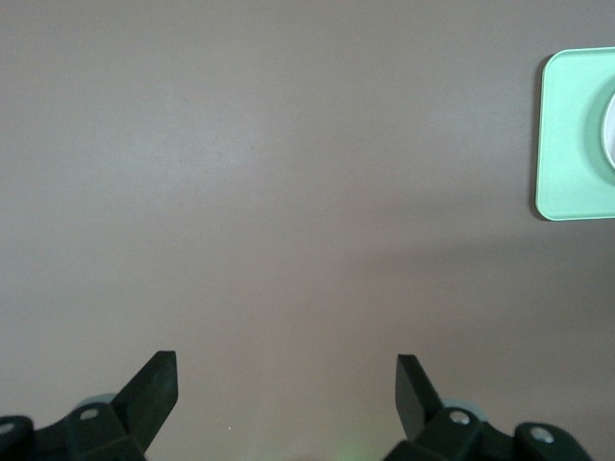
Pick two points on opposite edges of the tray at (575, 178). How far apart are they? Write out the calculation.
Real size ≈ 26.6 cm
Opposite edges: (575, 50), (575, 219)
Apparent size = 219 - 50 = 169 px
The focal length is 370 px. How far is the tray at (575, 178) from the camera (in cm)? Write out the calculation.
Distance from the camera = focal length × real size / apparent size = 370 × 26.6 / 169 = 58.2 cm
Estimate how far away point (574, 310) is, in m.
0.646
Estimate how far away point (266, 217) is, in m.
0.621
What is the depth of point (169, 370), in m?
0.145
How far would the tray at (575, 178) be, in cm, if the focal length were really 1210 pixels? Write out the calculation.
Distance from the camera = focal length × real size / apparent size = 1210 × 26.6 / 169 = 190.4 cm
